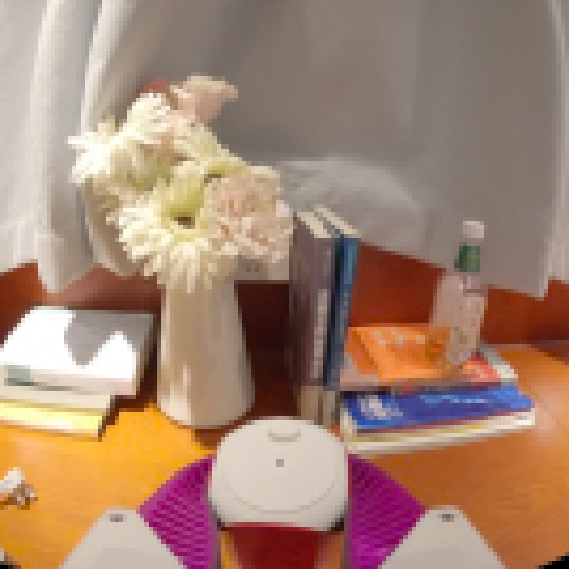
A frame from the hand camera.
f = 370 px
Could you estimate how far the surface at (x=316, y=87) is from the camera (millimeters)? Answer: 462 millimeters
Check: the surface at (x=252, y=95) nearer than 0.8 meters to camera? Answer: Yes
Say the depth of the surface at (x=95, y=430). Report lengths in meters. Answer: 0.386 meters
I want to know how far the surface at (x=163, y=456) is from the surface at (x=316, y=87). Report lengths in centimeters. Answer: 51.2 centimeters
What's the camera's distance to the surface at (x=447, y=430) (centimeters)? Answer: 41.5 centimeters
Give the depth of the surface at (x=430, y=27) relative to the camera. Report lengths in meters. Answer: 0.432 meters
